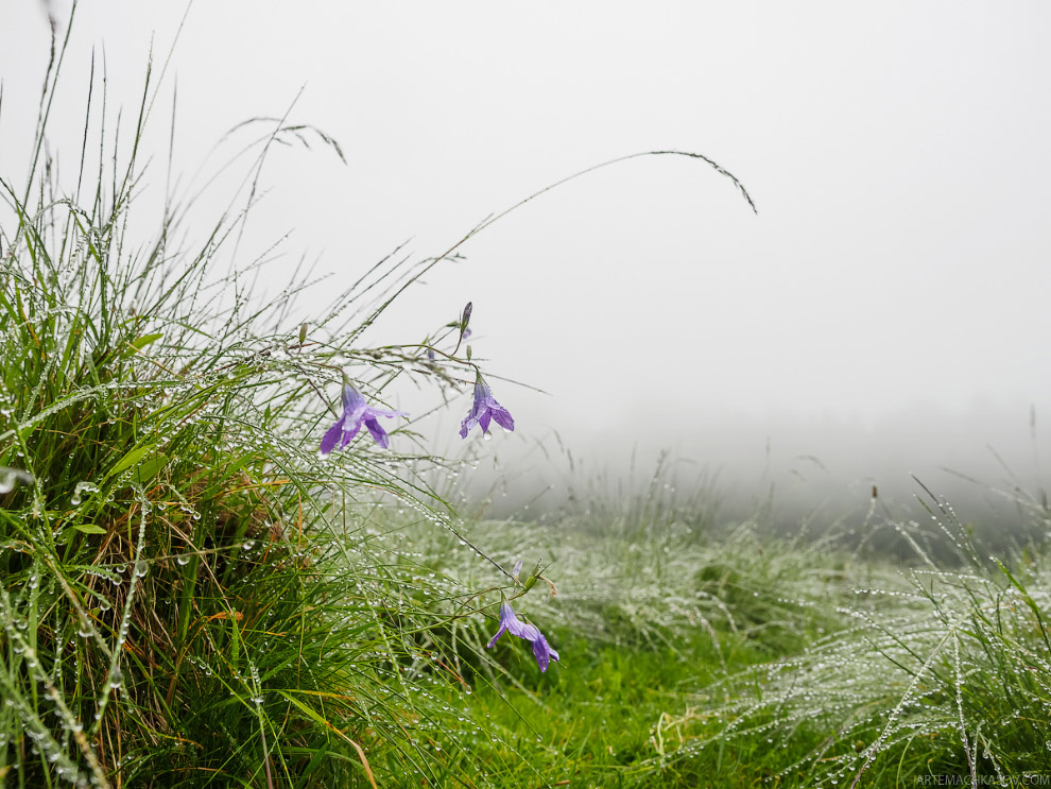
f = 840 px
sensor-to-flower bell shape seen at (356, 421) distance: 28.8cm
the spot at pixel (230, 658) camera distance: 37.4cm
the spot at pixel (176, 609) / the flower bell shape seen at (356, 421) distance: 15.0cm
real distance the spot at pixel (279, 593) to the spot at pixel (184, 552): 4.6cm
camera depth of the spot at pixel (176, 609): 36.8cm
